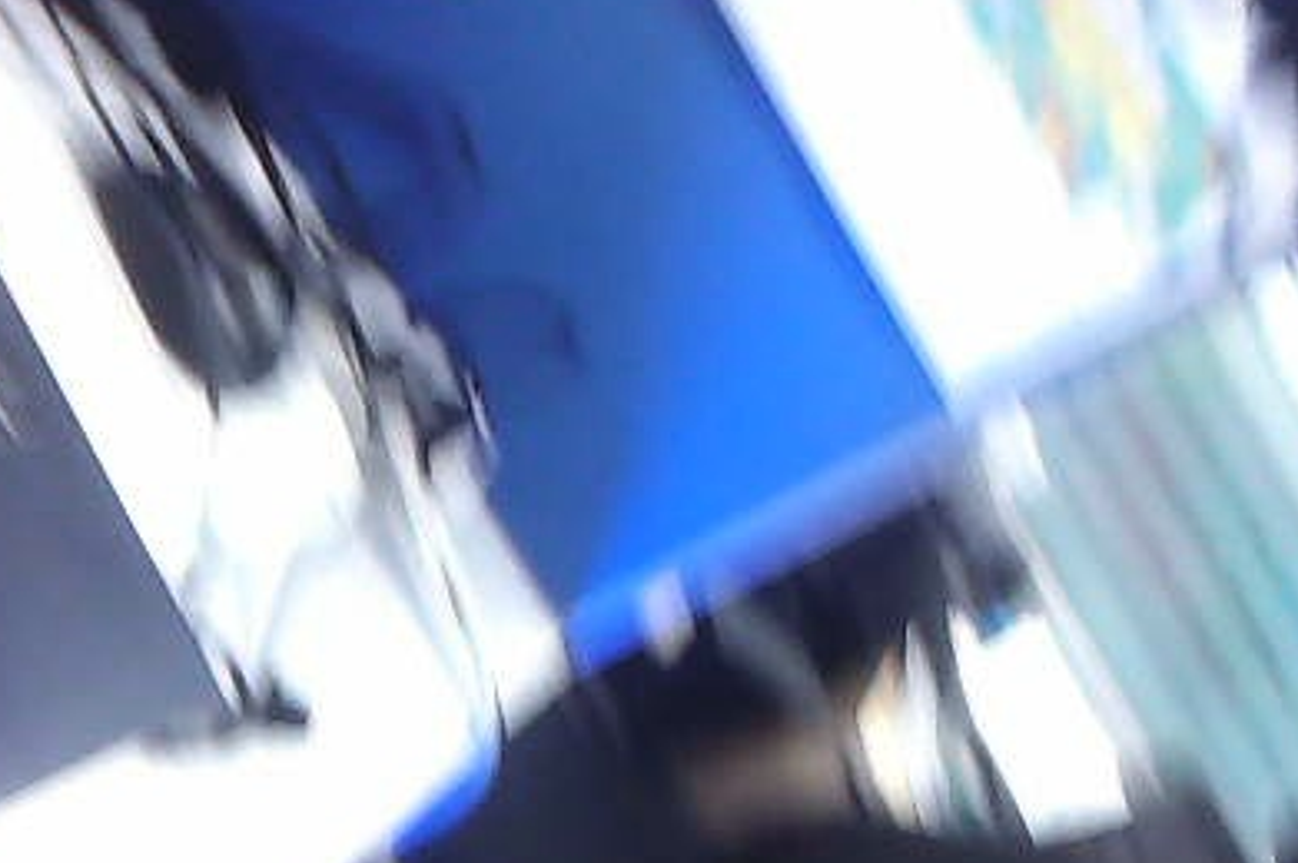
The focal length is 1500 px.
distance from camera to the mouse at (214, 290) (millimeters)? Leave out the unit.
513
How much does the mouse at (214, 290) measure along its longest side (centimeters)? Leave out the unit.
8.7
